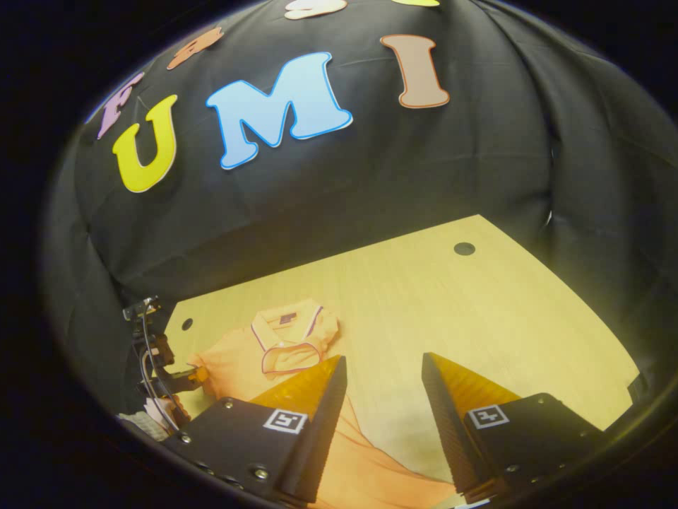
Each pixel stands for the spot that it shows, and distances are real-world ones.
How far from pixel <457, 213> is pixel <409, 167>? 0.223 m.
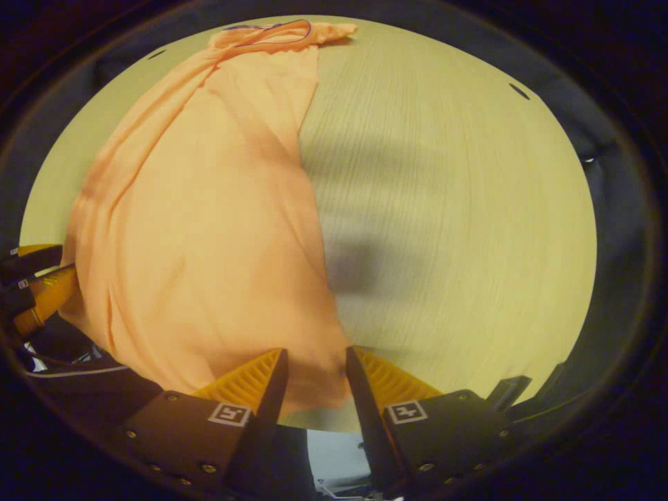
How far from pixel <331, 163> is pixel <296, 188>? 0.030 m.
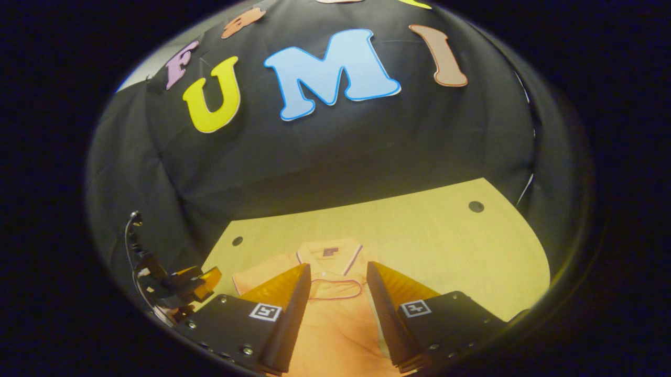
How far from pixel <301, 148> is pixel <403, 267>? 0.460 m.
